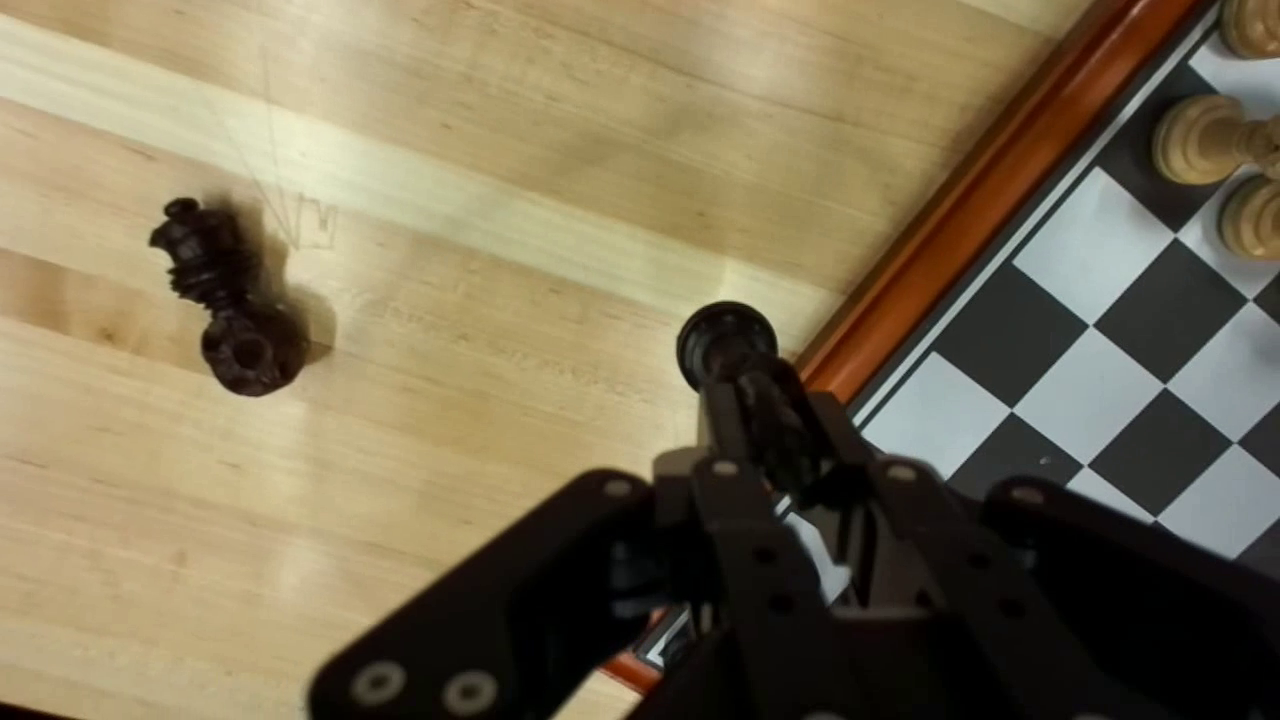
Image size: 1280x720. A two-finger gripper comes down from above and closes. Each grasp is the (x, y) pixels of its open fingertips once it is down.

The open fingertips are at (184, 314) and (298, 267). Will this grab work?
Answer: Yes

